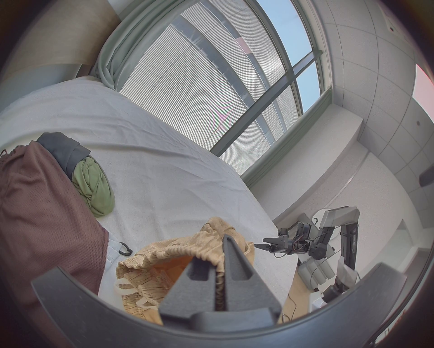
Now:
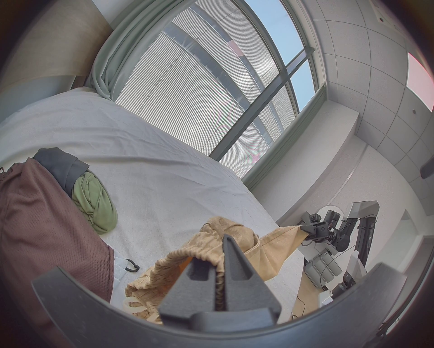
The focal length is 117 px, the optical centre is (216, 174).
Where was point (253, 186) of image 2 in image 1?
[251, 184]
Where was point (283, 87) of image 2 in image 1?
[289, 87]
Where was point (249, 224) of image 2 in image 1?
[246, 221]
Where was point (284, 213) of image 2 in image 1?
[281, 213]
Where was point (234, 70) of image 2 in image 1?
[240, 67]
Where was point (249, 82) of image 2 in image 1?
[255, 80]
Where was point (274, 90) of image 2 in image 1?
[279, 89]
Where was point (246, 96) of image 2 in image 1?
[251, 94]
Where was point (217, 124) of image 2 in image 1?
[220, 120]
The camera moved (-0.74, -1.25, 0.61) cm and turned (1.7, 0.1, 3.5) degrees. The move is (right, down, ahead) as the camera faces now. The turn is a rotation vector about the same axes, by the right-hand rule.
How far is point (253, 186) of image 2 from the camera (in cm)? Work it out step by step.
In image 1: (251, 184)
Lens distortion: small
Corrected for the turn = (251, 184) rotated by (-1.7, -0.1, -3.5) degrees = (252, 185)
Shift in x = 252 - 253 = -1 px, too small to triangulate
Depth by eye ≈ 217.1 cm
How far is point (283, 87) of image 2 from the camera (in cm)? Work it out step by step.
In image 1: (289, 87)
Lens distortion: too large to triangulate
Depth by eye ≈ 135.1 cm
